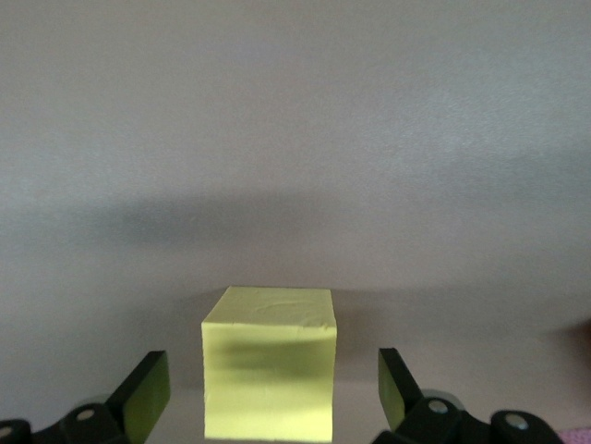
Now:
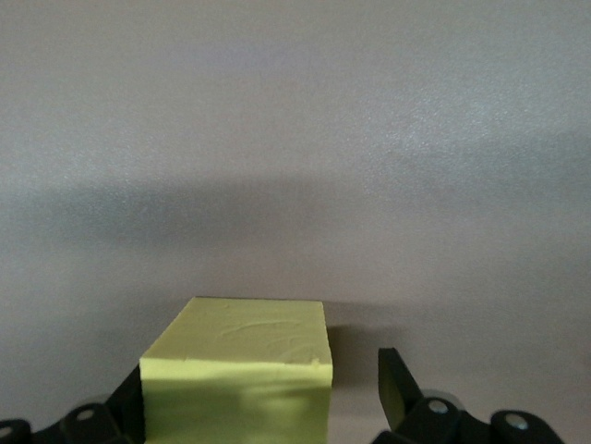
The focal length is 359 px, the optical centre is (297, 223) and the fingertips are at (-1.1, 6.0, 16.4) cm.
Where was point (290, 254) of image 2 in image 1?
[305, 253]
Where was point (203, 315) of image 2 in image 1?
[240, 298]
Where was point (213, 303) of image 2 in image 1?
[246, 290]
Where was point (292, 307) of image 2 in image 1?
[307, 292]
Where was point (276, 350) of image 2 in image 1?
[296, 318]
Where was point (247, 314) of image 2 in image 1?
[273, 297]
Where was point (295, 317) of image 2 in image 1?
[309, 299]
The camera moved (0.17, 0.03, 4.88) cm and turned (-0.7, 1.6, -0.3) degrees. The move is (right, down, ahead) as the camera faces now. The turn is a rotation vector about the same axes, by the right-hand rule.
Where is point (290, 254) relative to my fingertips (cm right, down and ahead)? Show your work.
Match in image 1: (305, 253)
Lens distortion: small
Without the rotation = (305, 253) rotated by (0.7, -1.6, 0.3) degrees = (295, 249)
Shift in x = 295 - 290 = 5 px, too small to triangulate
Depth by eye ≈ 16.9 cm
Right of the camera = (x - centre x) * depth / focal length = (290 - 297) * 16.9 / 359 = -0.3 cm
Down from the camera = (y - centre y) * depth / focal length = (254 - 223) * 16.9 / 359 = 1.5 cm
Offset = (right, down, depth) - fingertips = (-0.3, 1.5, 16.9) - (-1.1, 6.0, 16.4) = (0.8, -4.5, 0.5) cm
Would closing now pinch that exact spot? no
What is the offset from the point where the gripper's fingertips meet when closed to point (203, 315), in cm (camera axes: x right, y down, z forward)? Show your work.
Match in image 1: (240, 298)
Lens distortion: small
Without the rotation = (240, 298) rotated by (0.7, -1.6, 0.3) degrees = (229, 293)
Shift in x = 229 - 203 = 26 px
Pixels from centre = 229 - 297 = -68 px
Depth = (focal length * move right - pixels from centre * move ahead) / shift = (359 * 0.17 - (-68) * 4.88) / 26 = (61.03 - (-331.84)) / 26 = 392.87 / 26 = 15.1 cm
Right of the camera = (x - centre x) * depth / focal length = (203 - 297) * 15.1 / 359 = -4.0 cm
Down from the camera = (y - centre y) * depth / focal length = (315 - 223) * 15.1 / 359 = 3.9 cm
Offset = (right, down, depth) - fingertips = (-4.0, 3.9, 15.1) - (-1.1, 6.0, 16.4) = (-2.9, -2.1, -1.3) cm
Would closing now pinch that exact spot? no
